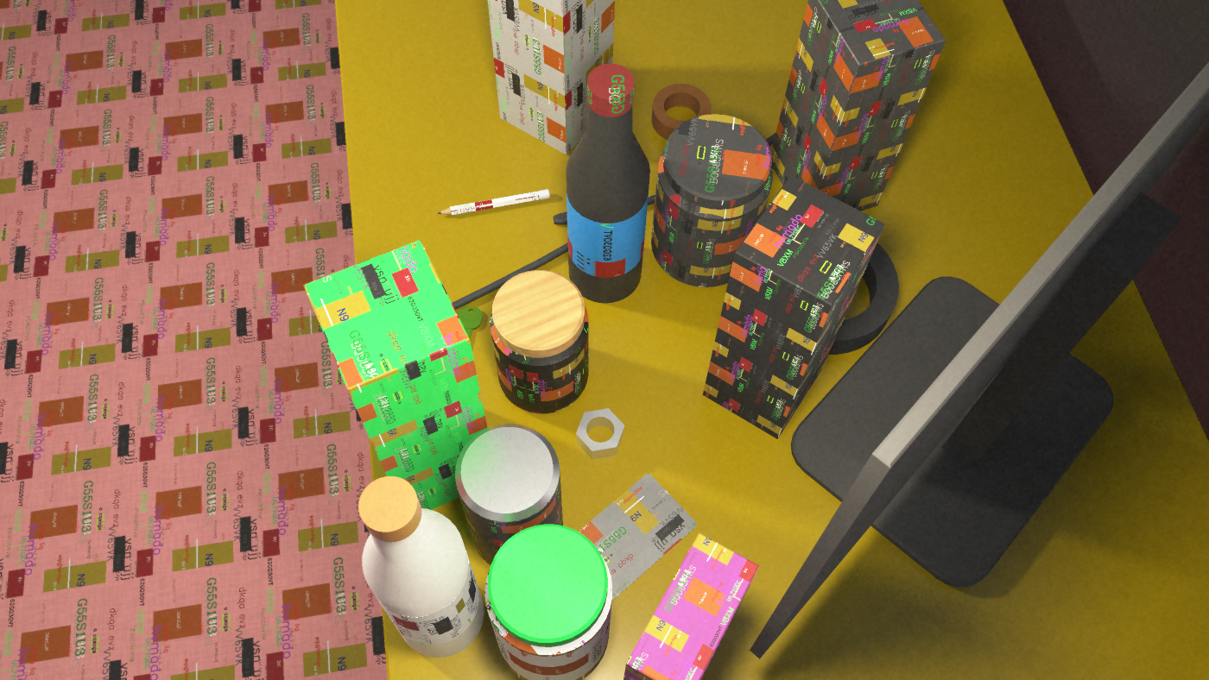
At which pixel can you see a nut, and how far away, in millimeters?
[597,420], 819 millimeters

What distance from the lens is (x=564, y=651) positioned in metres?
0.636

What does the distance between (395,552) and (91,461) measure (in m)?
1.422

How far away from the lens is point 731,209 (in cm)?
79.2

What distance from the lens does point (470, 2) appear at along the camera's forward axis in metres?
1.031

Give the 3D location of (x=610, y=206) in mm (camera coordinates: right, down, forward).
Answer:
(5, -93, 758)

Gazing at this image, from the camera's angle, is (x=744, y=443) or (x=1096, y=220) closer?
(x=1096, y=220)

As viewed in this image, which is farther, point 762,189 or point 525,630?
point 762,189

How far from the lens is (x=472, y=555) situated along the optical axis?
77.9 cm

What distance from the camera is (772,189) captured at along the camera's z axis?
934 mm

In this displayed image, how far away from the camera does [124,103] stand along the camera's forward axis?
2.146 meters

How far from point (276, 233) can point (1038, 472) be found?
5.082 feet

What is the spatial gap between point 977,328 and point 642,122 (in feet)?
1.112

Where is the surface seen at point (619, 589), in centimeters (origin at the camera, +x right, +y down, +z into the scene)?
(1.1, 17.7, 76.8)

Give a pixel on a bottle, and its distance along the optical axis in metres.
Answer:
(419,569), 0.602 metres

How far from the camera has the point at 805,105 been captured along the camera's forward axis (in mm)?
841

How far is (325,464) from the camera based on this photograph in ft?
5.889

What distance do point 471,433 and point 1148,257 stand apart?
415mm

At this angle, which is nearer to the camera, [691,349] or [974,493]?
[974,493]
